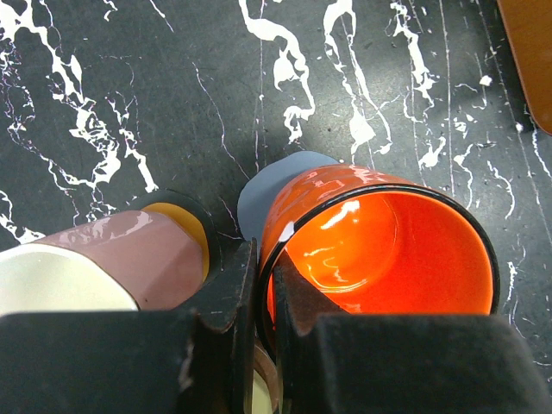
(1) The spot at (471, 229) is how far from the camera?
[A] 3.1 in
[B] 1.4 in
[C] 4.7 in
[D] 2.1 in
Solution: C
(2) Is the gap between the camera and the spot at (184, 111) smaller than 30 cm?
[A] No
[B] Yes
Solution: B
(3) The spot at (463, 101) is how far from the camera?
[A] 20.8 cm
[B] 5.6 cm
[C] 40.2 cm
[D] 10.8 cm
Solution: A
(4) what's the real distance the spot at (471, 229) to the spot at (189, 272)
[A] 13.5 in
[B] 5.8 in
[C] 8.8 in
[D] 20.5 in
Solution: B
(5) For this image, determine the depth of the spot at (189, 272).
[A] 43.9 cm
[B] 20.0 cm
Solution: B
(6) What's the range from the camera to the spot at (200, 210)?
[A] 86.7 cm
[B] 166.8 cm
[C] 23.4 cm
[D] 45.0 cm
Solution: C
